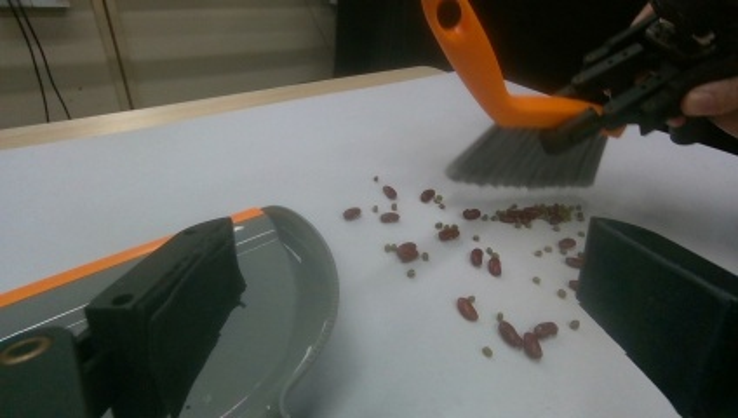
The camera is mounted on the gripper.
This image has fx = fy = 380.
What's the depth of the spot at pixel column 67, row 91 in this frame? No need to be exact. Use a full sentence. The z-distance from the camera to the spot at pixel column 67, row 91 is 1139 millimetres.
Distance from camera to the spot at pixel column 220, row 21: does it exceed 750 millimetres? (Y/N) Y
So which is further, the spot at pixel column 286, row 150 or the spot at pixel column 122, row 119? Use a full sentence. Depth comparison of the spot at pixel column 286, row 150 and the spot at pixel column 122, row 119: the farther is the spot at pixel column 122, row 119.
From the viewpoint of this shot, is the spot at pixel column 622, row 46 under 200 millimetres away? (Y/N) N
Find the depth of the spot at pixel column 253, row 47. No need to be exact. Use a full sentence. The depth of the spot at pixel column 253, row 47 is 1472 millimetres.
